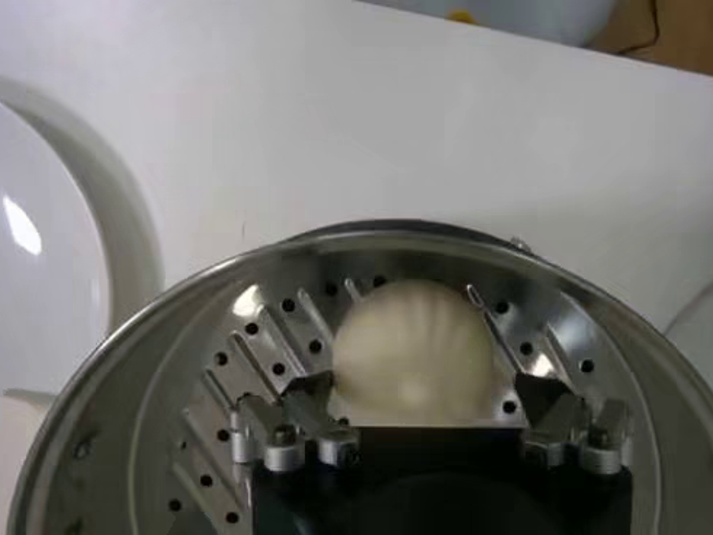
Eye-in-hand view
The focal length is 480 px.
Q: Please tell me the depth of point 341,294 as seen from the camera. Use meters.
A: 0.244 m.
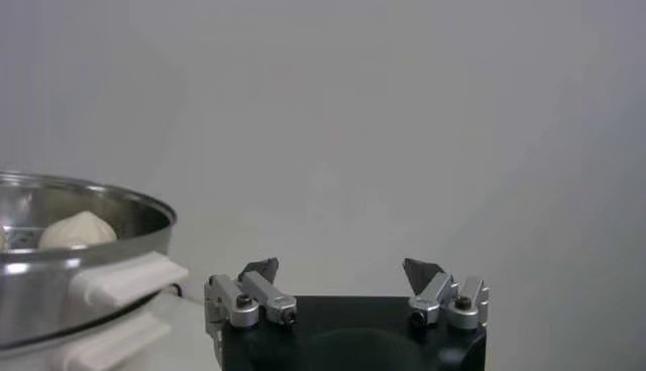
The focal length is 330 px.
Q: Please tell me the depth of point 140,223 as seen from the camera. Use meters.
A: 0.435 m.
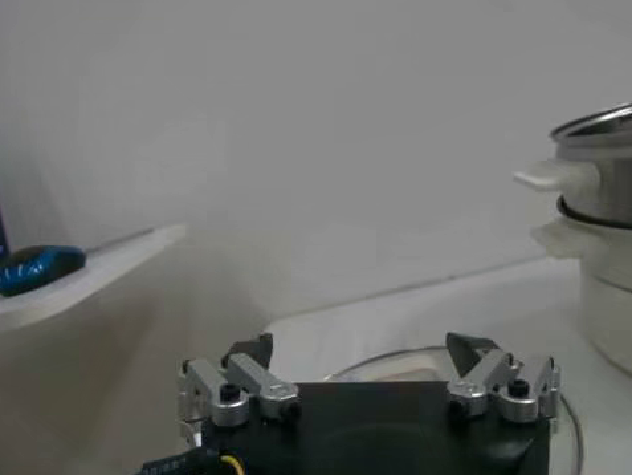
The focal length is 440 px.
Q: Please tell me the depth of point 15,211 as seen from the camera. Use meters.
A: 0.770 m.
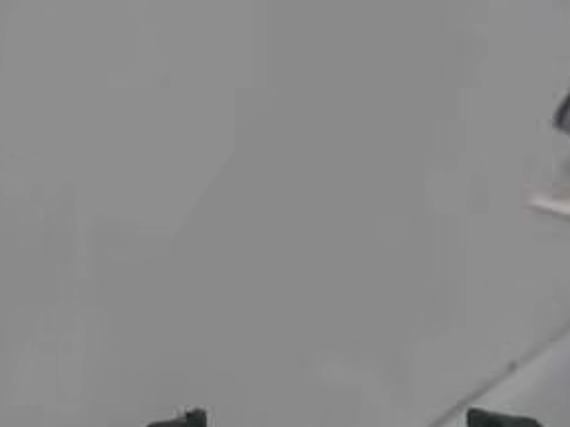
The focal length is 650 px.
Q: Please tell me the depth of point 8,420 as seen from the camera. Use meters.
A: 0.680 m.
